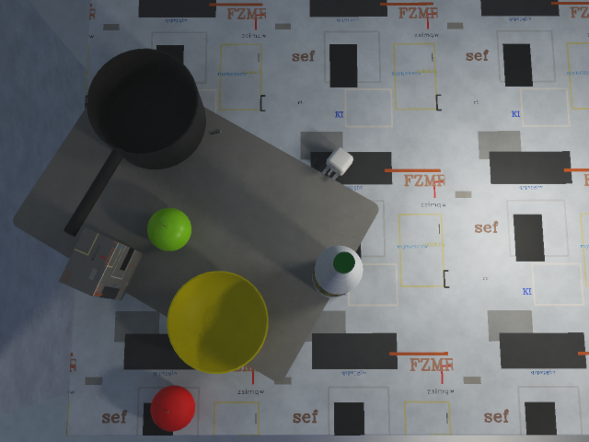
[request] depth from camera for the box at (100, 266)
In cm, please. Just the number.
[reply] 99.9
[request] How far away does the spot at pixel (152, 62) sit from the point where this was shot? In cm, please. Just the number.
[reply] 116.5
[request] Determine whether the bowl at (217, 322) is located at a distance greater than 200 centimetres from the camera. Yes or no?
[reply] no
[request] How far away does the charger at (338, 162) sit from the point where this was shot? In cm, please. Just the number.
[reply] 115.6
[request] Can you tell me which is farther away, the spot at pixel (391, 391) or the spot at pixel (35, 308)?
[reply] spot at pixel (35, 308)
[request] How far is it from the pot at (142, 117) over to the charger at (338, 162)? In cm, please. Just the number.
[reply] 39.7
